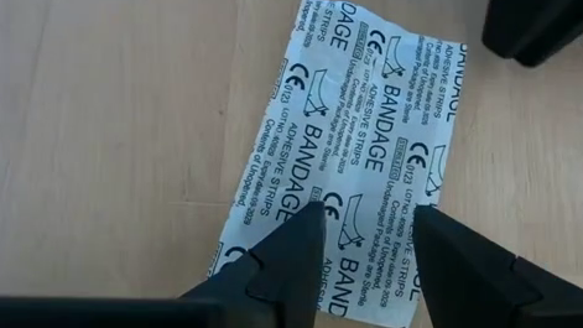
Q1. Could you tell me how far apart the point at (162, 259) and the point at (16, 51) really are? Reply in plain English.
A1. 5.1 cm or so.

Q2. Do you think the point at (544, 43) or the point at (162, 259) is closer to the camera? Reply in plain English.
A2. the point at (162, 259)

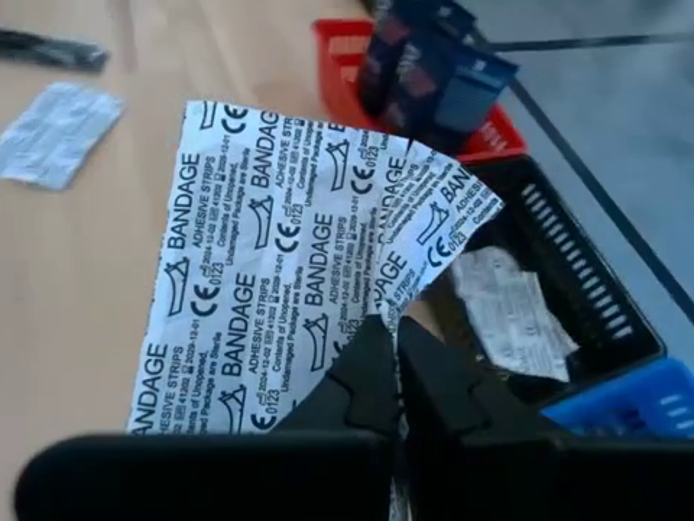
Q3. Could you tell me how far apart the point at (573, 280) and the black bin located at (583, 291) really are? Reply in plain English.
A3. 1.0 cm or so.

Q4. Do you think the white packet located at (281, 233) or the black bin located at (583, 291) is closer to the camera? Reply in plain English.
A4. the white packet

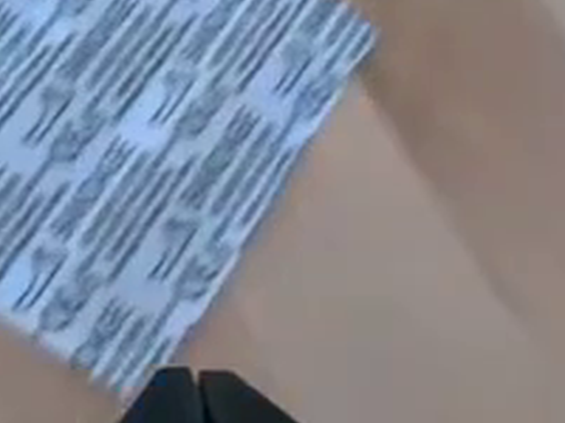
Q5. Could you tell me how far apart the point at (193, 260) and the printed square packet located at (74, 136) really are? Reply in plain English.
A5. 3.2 cm or so.

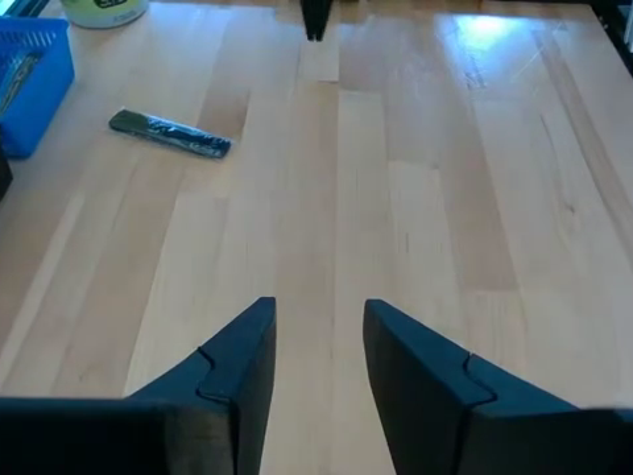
Q6. Could you tell me how far apart the grey sachet located at (170, 135) and the point at (526, 103) really are? Reply in plain English.
A6. 37.2 cm or so.

